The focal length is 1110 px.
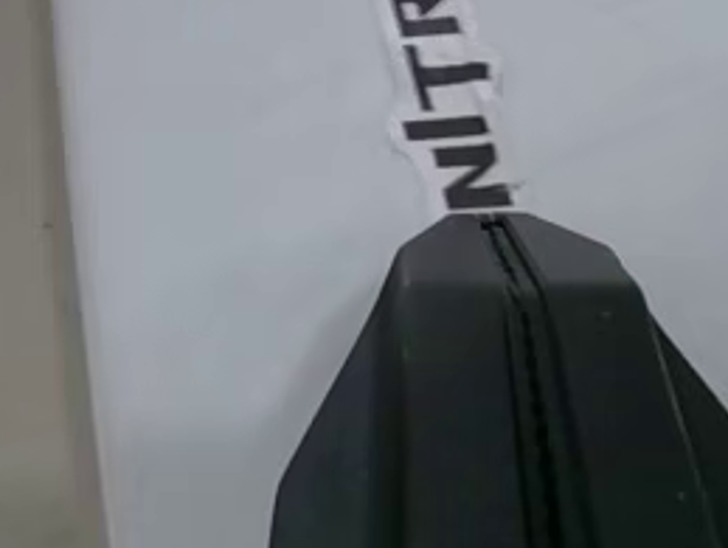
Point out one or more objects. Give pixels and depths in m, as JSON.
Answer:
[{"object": "dark lettering", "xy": [417, 21], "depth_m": 0.117}]

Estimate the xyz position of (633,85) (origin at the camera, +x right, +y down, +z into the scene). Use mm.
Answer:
(27, -19, 109)

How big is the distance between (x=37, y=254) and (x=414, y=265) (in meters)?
0.08

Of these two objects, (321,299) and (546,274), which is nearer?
(546,274)

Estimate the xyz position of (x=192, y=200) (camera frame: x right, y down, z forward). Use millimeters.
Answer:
(-18, -8, 120)

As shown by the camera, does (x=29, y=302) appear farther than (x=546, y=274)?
Yes

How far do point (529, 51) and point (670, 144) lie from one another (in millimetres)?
18

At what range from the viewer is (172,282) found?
0.12 metres

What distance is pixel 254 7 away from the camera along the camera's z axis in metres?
0.12

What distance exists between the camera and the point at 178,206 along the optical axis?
0.395 feet

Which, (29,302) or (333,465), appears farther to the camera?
(29,302)

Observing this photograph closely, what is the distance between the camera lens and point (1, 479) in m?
0.14

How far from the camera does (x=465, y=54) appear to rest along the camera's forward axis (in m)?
0.12

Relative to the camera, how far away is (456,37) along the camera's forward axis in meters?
0.12

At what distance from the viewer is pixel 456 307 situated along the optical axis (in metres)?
0.07

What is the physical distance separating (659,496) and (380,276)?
4.8 centimetres

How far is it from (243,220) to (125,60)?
1.20 inches

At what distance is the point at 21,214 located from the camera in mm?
148
